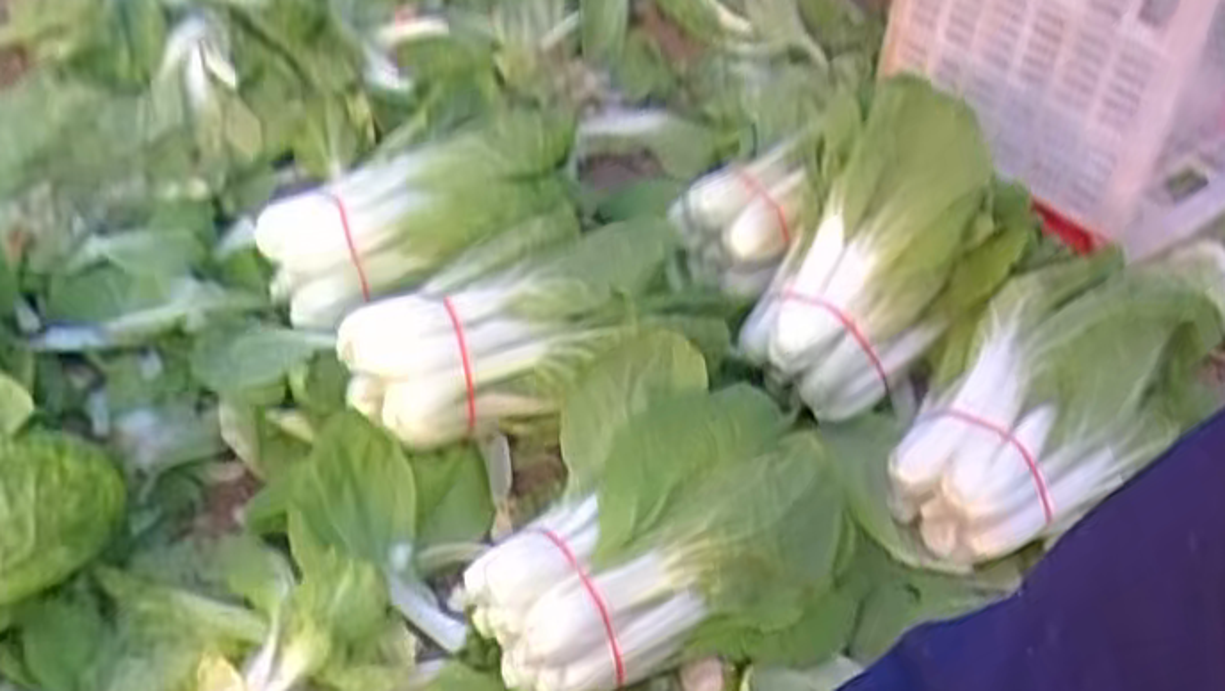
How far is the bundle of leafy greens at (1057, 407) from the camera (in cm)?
93.3
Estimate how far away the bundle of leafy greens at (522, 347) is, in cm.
96.6
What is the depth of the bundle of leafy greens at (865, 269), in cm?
102.0
